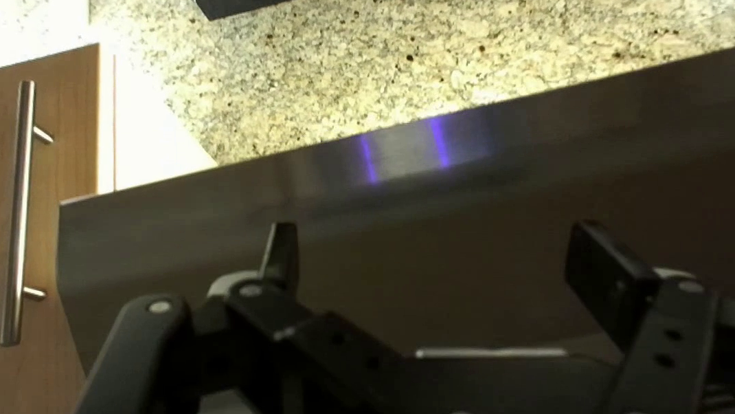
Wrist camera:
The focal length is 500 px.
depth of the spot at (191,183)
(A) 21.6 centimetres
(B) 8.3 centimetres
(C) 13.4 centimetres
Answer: A
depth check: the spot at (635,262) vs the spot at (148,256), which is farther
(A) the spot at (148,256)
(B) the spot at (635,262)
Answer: A
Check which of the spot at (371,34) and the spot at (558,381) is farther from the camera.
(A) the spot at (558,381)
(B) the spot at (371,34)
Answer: B
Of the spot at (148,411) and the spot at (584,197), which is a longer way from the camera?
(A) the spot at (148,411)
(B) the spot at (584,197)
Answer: B
